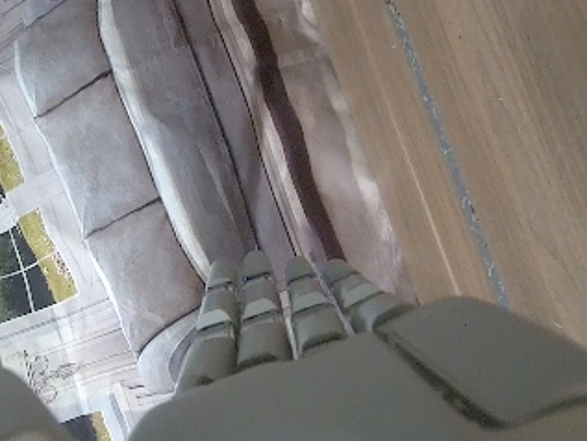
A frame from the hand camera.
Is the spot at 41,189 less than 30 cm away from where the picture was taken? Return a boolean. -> false
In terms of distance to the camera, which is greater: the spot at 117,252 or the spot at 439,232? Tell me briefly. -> The spot at 117,252, it's more distant.
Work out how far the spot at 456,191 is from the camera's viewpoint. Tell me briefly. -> Somewhere near 38.5 cm.
